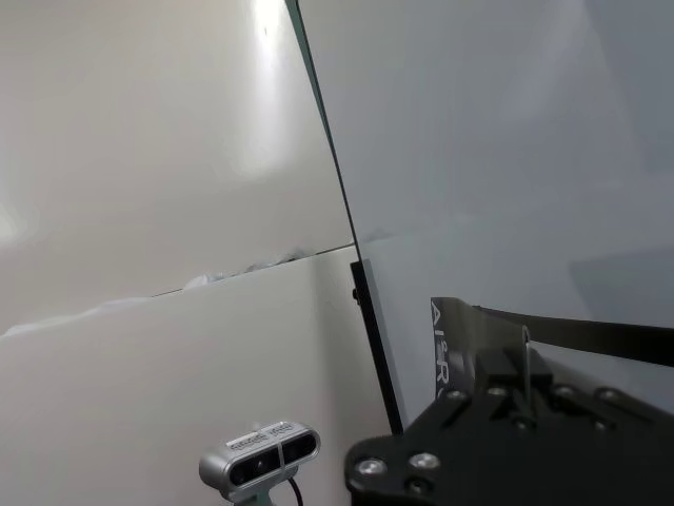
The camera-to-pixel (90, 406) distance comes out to 3.6 feet.
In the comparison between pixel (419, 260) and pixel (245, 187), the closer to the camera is pixel (419, 260).
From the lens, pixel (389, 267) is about 2.6 feet away.
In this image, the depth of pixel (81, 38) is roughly 4.6 feet.
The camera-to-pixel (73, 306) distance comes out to 4.2 feet.
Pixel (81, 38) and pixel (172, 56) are 0.7 feet apart.
